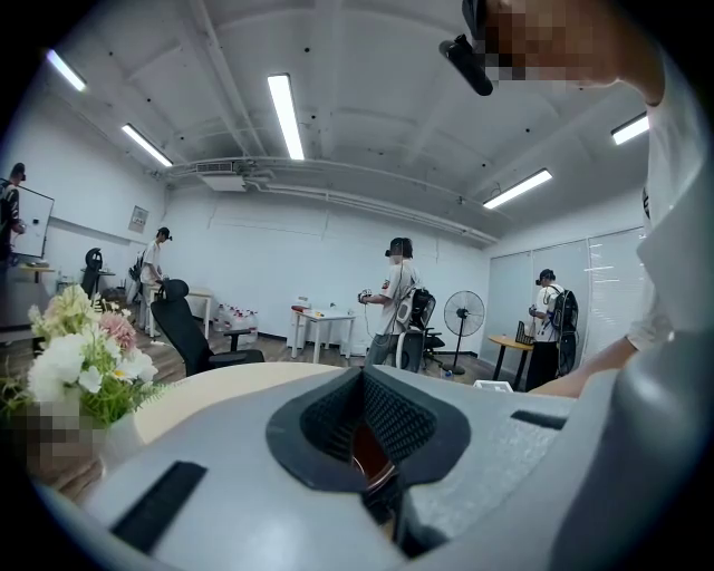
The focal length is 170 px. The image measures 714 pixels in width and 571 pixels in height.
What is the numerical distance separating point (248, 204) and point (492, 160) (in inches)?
203.43

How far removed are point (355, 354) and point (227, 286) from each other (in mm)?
2984

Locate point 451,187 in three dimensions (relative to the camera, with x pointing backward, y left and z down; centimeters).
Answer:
(-342.3, -220.7, -229.4)

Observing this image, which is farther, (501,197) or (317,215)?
(317,215)

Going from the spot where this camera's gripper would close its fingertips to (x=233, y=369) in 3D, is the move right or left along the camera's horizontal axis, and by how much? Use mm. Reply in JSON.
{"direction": "left", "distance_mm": 551}

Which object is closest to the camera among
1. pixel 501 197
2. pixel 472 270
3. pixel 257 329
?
pixel 501 197

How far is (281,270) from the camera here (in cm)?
320.8

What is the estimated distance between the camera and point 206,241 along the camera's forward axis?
2986 millimetres

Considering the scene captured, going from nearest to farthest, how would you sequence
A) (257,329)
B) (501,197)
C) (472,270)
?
(501,197)
(257,329)
(472,270)

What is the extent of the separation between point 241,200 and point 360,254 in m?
3.032

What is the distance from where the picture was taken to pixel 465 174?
2.894 m

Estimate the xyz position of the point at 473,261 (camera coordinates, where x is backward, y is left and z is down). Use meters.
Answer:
(-3.871, -2.974, -0.574)

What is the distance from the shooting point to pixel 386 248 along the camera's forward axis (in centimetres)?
354.9

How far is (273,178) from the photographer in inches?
111.31

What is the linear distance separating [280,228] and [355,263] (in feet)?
5.746

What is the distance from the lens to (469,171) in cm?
276.8

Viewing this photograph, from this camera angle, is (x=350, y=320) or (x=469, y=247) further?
(x=469, y=247)

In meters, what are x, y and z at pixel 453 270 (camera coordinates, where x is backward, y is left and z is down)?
(-3.756, -2.283, -0.318)

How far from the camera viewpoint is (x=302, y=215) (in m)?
3.342

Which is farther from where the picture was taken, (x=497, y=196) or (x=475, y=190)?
(x=475, y=190)

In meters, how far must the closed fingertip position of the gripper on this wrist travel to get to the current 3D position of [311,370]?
0.782

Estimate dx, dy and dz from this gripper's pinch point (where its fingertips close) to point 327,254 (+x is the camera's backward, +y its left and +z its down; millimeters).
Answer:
(-3252, 648, -639)

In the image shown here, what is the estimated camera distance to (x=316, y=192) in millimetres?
2790

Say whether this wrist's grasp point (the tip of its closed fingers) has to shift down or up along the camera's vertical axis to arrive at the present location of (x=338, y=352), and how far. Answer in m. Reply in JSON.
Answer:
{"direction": "down", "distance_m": 1.255}

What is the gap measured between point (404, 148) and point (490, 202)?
1.875 m

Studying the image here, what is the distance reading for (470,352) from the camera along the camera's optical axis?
3661mm

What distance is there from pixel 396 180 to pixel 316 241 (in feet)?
7.151
